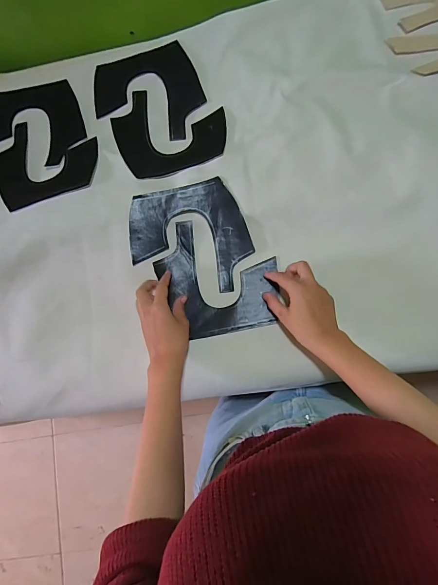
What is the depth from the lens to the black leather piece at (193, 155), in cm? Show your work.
Opposite edges: (113, 133), (226, 133)
Actual size parallel to the image plane ≈ 18.7 cm
Apparent size = 226 - 113 = 113 px
Focal length ≈ 330 px
Depth = focal length * actual size / apparent size = 330 * 18.7 / 113 = 54.6 cm
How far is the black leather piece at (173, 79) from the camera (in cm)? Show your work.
Opposite edges: (94, 98), (206, 98)
Actual size parallel to the image plane ≈ 19.1 cm
Apparent size = 206 - 94 = 112 px
Depth = focal length * actual size / apparent size = 330 * 19.1 / 112 = 56.3 cm
